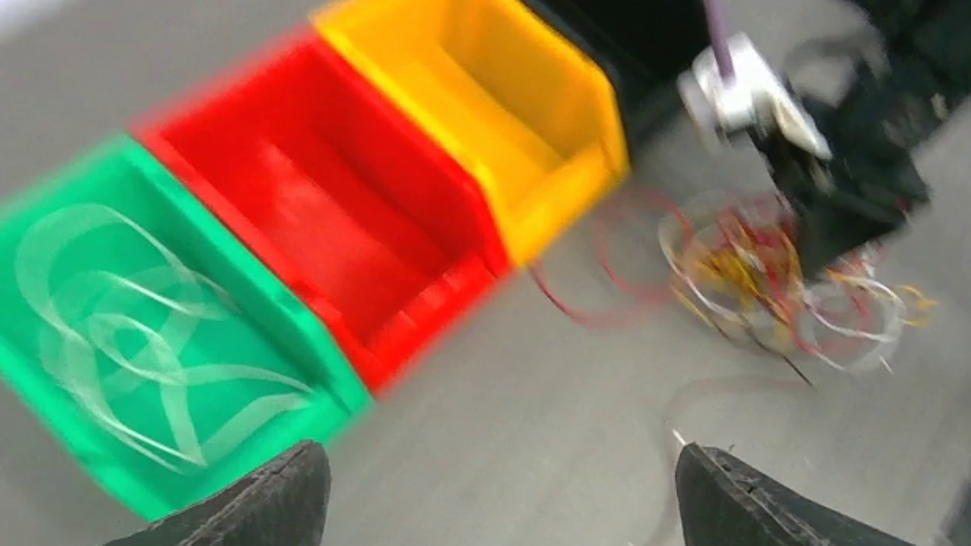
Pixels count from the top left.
Give the straight-line distance between the red bin at 347,199 and the tool tip.
1) 13.8 in
2) 8.3 in
3) 23.1 in
Answer: 1) 13.8 in
how far forward along the approach axis is the yellow bin at 494,84 relative to the finger tips
1) 7.3 in
2) 15.6 in
Answer: 2) 15.6 in
Does the yellow bin at 494,84 appear on the left or right relative to the tool tip?
1) right
2) left
Answer: 2) left
